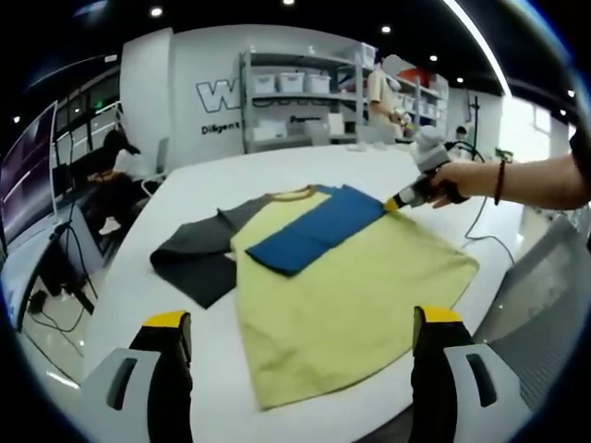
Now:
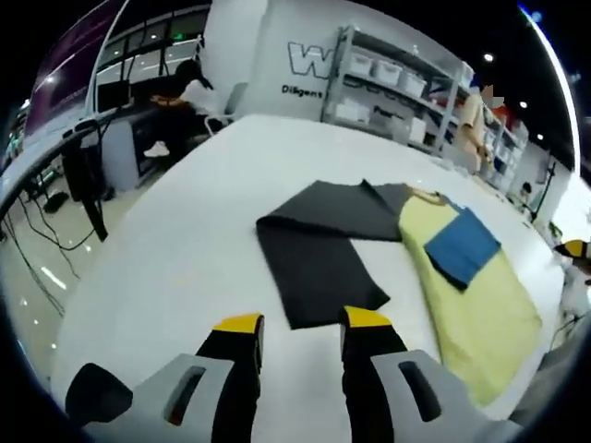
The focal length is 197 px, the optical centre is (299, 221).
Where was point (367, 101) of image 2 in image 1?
[282, 115]
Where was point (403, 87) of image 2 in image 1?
[309, 90]
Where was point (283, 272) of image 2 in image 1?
[198, 278]
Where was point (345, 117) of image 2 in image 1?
[264, 139]
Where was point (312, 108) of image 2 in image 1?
[234, 140]
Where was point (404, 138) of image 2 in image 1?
[324, 137]
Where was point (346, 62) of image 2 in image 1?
[250, 86]
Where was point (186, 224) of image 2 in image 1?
[143, 271]
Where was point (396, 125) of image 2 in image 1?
[312, 128]
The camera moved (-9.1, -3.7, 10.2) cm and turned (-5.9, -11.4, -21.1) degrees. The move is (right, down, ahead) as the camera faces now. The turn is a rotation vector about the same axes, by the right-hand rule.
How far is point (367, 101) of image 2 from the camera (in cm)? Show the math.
Match in image 1: (282, 115)
Lens distortion: too large to triangulate
Depth ≈ 225.0 cm
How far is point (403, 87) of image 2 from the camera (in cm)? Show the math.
Match in image 1: (309, 90)
Lens distortion: too large to triangulate
Depth ≈ 161.6 cm
